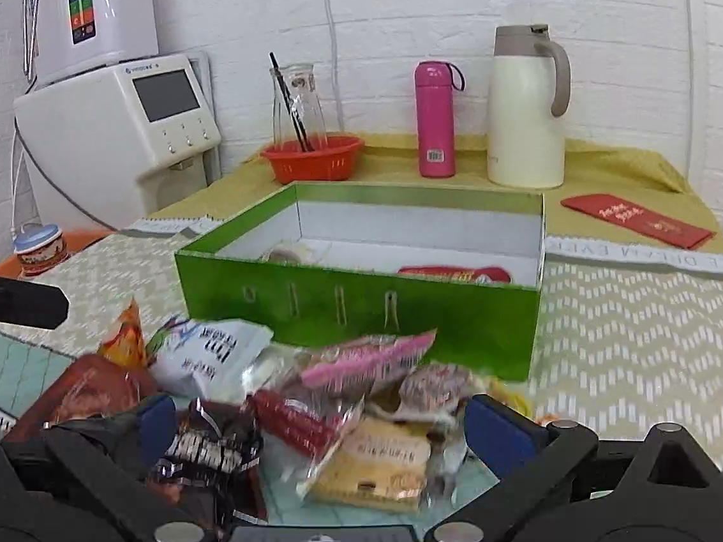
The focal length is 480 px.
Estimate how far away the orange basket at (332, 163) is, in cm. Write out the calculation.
Real size ≈ 15.1 cm
Edges: (269, 161), (357, 156)
Size in pixels = √((357 − 269)² + (161 − 156)²) = 88 px
Distance = focal length × real size ÷ size in pixels = 480 × 15.1 ÷ 88 = 82.4 cm
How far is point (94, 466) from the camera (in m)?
0.073
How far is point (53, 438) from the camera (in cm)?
7.9
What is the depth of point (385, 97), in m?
0.843
